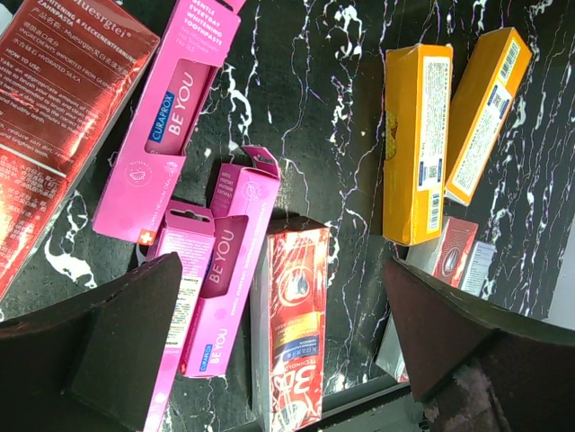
[request] How much distance separates the camera from the red box at (296, 325)?
[A] 296 mm
[B] 482 mm
[C] 786 mm
[reply] A
[request] How distant is the pink boxes at (174, 108) from the spot at (281, 391)?
[A] 1018 mm
[B] 2075 mm
[C] 245 mm
[D] 500 mm
[reply] C
[request] closest to cam between the spot at (314, 381) and the spot at (384, 389)?
[A] the spot at (314, 381)
[B] the spot at (384, 389)
[reply] A
[request] What's the distance to the pink boxes at (174, 108) from the camera position?
[A] 221 mm
[B] 958 mm
[C] 461 mm
[reply] A
[request] Depth to the spot at (549, 133), please.
[A] 123 mm
[B] 1081 mm
[C] 524 mm
[D] 254 mm
[reply] C
[request] Give the depth of the spot at (216, 349) relative to the camera.
[A] 2687 mm
[B] 1236 mm
[C] 569 mm
[D] 262 mm
[reply] D
